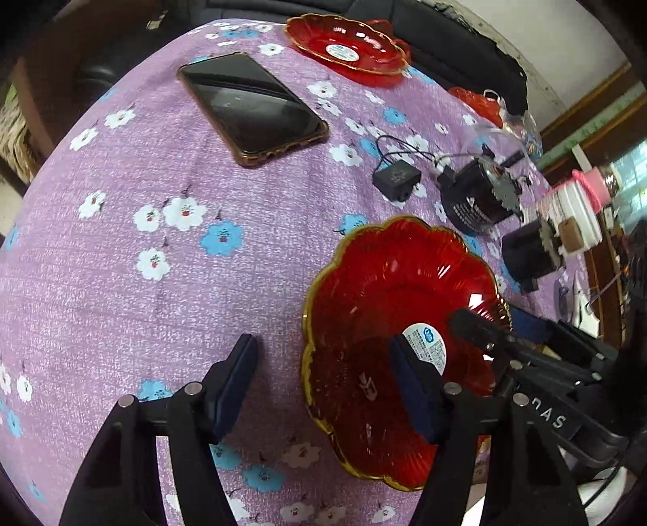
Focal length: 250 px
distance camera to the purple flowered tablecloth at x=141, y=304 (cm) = 10.5
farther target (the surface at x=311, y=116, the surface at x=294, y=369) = surface at x=311, y=116
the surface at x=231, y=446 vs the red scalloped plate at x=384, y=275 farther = red scalloped plate at x=384, y=275
